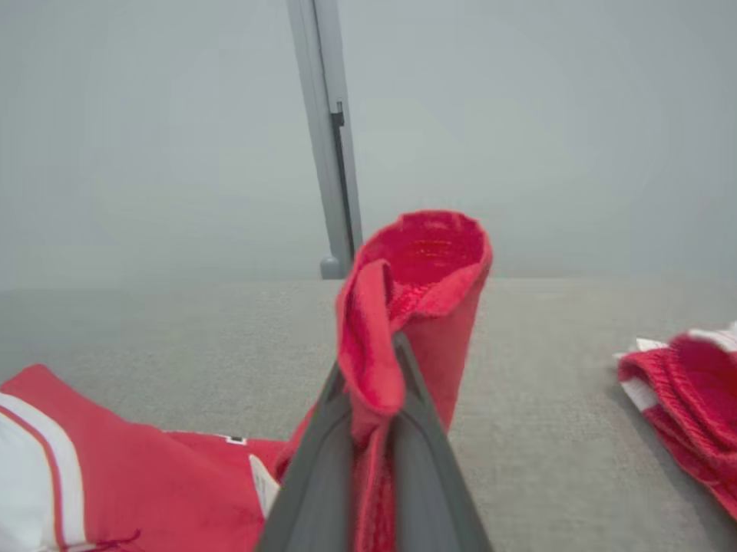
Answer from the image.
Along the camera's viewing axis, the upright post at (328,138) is 0.65 m out.
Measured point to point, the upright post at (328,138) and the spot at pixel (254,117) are 0.13 m apart.
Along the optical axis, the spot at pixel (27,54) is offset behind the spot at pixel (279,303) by 0.27 m.
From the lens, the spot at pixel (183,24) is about 0.59 m away.
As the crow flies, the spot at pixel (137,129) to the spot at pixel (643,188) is 0.85 m.
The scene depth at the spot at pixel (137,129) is 0.68 m.
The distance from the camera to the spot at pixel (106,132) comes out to 0.69 m.
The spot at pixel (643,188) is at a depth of 0.60 m.
